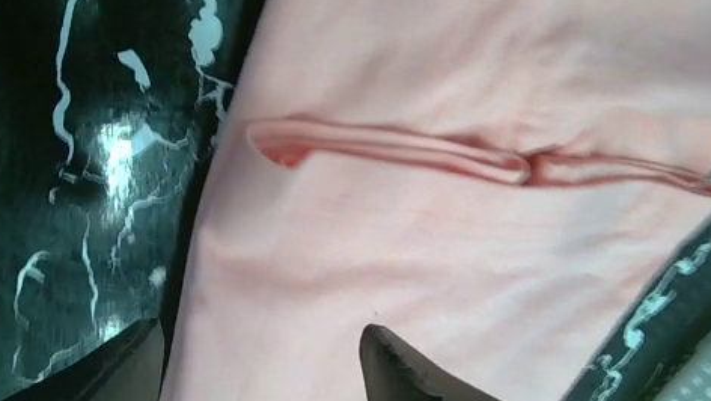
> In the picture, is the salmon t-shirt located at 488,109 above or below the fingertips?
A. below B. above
B
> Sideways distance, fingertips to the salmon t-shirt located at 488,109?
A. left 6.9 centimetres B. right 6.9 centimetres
B
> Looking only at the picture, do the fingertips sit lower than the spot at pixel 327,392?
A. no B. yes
A
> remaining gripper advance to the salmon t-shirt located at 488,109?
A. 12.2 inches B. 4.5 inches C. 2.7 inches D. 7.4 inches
C
